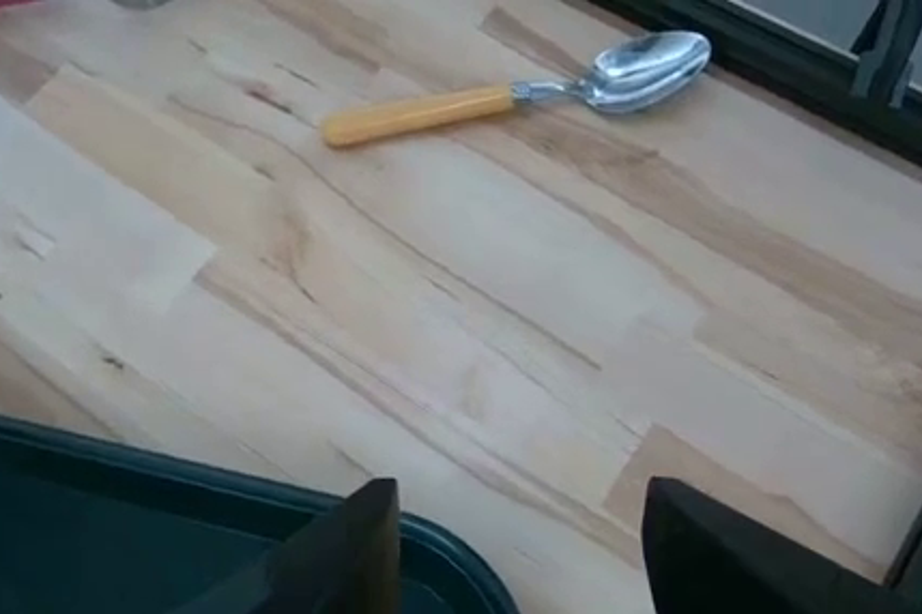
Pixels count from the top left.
Query: How far up or down in the gripper frame must the TCP shift to be aligned with the spoon at (652, 65) (m)?
Result: 0.09 m up.
Query: How far is it from the fingertips to the black frame rail at (847, 86) (m)?
Result: Approx. 0.33 m.
Query: The spoon at (652, 65), left or right of the fingertips, and how much (m)?
Result: 0.09 m to the right.
Query: The spoon at (652, 65): how far in front of the fingers, along the direction the hand points (m)?
Result: Approx. 0.27 m.
Query: The distance from the gripper fingertips to the orange handle at (359, 125) is what (m)?
Result: Approx. 0.29 m.
